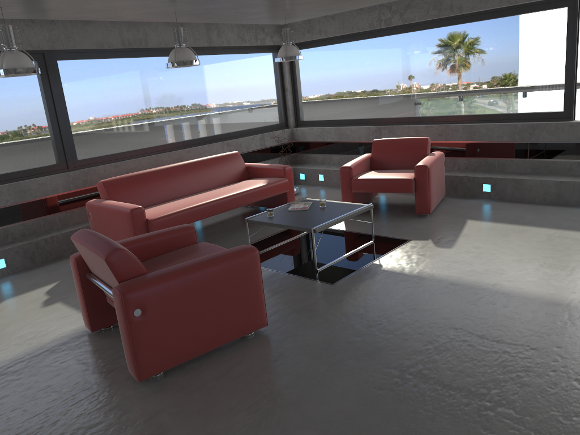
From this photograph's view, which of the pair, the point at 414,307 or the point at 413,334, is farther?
the point at 414,307

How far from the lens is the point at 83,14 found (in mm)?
5008

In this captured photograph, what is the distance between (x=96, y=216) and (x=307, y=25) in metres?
4.97

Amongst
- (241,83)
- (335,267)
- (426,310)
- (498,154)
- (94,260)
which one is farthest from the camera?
(241,83)

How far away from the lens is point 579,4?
6077 millimetres

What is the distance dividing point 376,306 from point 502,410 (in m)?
1.44

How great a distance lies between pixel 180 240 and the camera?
4309 millimetres

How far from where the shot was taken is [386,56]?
7.95 metres

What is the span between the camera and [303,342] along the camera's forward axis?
11.7ft

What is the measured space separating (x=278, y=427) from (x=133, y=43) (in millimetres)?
5840

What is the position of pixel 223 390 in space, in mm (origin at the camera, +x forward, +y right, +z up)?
(3087, -409, -1064)

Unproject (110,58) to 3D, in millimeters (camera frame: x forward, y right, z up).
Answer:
(6819, -2434, 2157)

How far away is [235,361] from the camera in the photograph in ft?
11.2

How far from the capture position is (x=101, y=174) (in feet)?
22.1

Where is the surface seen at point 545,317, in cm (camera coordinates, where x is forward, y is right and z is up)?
(356, 181, -71)

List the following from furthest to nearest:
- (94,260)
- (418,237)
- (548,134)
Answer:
(548,134) > (418,237) > (94,260)

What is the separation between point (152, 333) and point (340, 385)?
1215 millimetres

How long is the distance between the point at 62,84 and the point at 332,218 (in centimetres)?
391

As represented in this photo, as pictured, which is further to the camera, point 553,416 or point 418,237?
point 418,237

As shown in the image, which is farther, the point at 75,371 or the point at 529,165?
the point at 529,165

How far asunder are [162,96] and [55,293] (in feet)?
11.8

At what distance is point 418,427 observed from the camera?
2.59m

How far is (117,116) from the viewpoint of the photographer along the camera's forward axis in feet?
22.9
